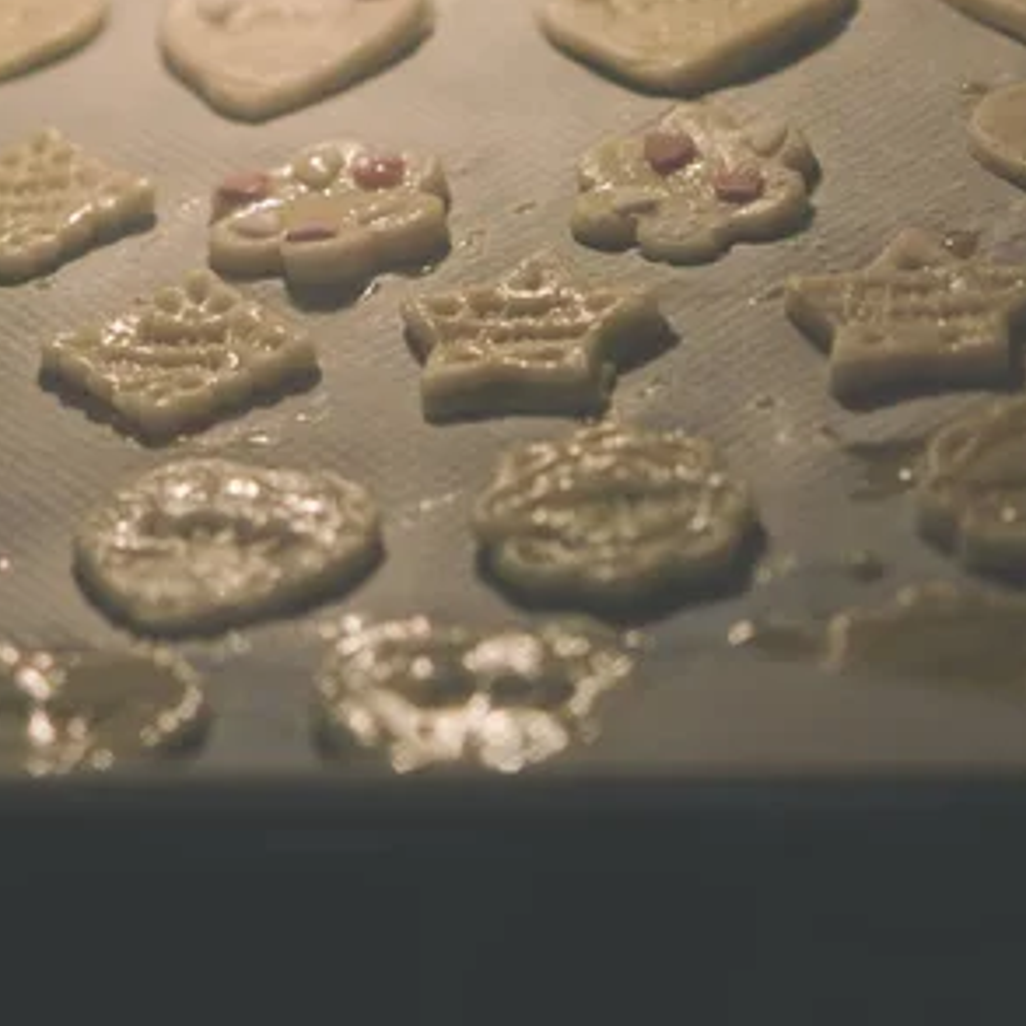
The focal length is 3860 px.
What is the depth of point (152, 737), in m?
0.671
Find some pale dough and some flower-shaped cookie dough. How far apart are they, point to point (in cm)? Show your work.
Pale dough: at (43, 712), depth ≈ 68.2 cm
Flower-shaped cookie dough: at (695, 187), depth ≈ 79.5 cm
Offset across the image ≈ 16.2 cm
Depth offset = 79.5 - 68.2 = 11.3 cm
Total distance = √(offset across the image² + depth offset²) = √(16.2² + 11.3²) = 19.8 cm
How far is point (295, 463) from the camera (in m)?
0.736
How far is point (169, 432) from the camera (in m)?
0.751
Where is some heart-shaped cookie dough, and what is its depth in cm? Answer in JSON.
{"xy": [695, 12], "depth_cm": 84.8}
